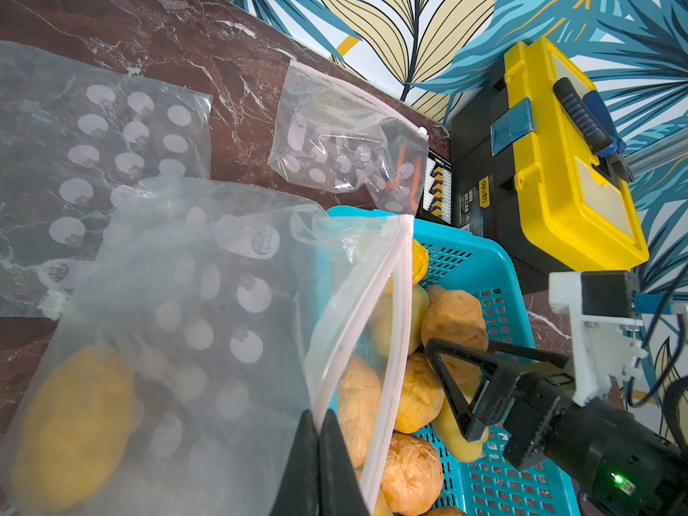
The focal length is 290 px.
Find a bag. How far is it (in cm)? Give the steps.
Pixel: (345, 142)
Edge pixels: (276, 117), (425, 161)
Apparent size = sqrt((425 - 276)^2 + (161 - 117)^2) = 155 px
Physical size: about 24.8 cm
Depth = focal length * physical size / apparent size = 290 * 24.8 / 155 = 46.4 cm
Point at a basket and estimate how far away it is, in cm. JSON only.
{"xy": [486, 488], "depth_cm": 32.0}
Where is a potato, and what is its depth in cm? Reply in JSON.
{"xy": [422, 393], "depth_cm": 29.3}
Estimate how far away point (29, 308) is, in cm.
23.4
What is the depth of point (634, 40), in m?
0.469
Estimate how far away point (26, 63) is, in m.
0.291
